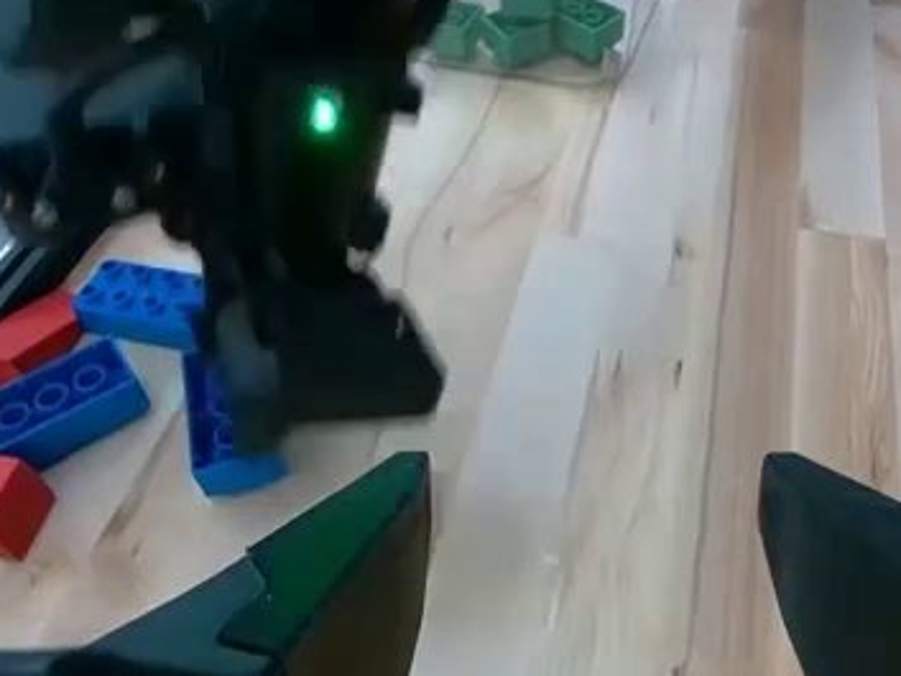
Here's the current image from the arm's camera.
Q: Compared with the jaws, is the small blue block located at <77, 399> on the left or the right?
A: left
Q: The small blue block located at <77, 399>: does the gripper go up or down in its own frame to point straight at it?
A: down
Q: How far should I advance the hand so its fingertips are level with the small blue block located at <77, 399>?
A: 224 mm
